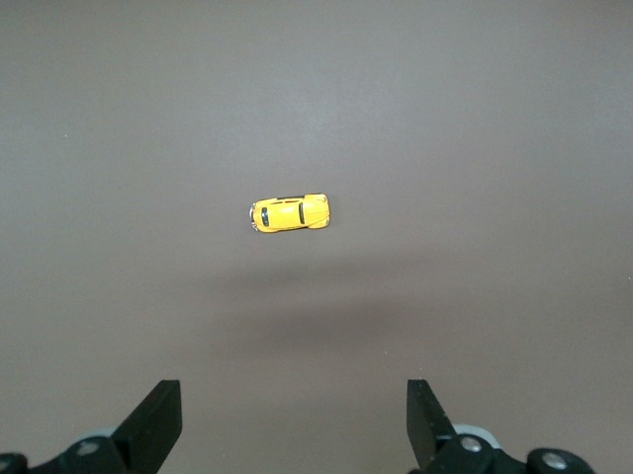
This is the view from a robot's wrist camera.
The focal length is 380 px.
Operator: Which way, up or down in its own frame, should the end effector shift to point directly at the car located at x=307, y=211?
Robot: up
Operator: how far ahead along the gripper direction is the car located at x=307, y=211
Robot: around 36.6cm
